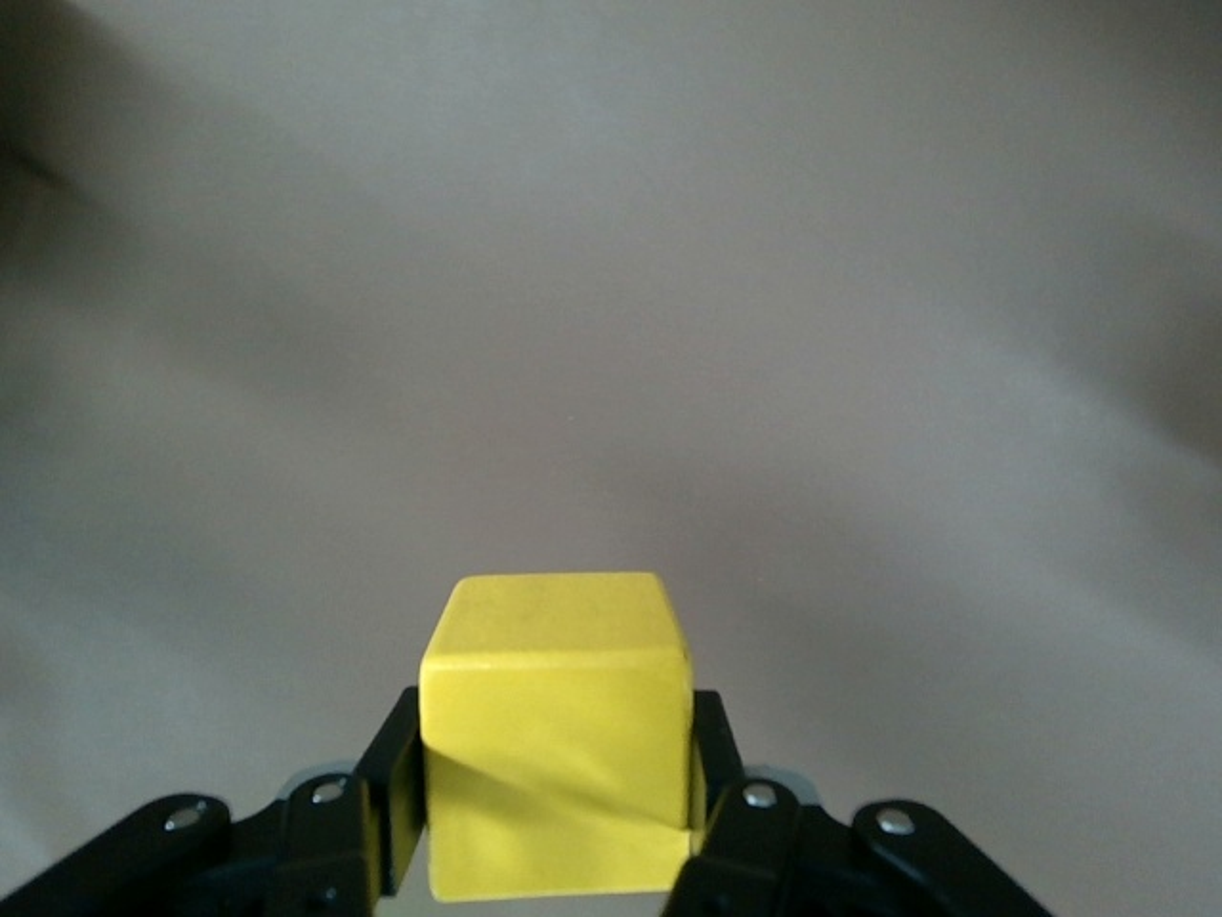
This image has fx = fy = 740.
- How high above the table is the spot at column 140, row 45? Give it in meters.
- 0.000 meters
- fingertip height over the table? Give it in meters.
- 0.307 meters
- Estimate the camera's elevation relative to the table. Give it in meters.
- 0.448 meters
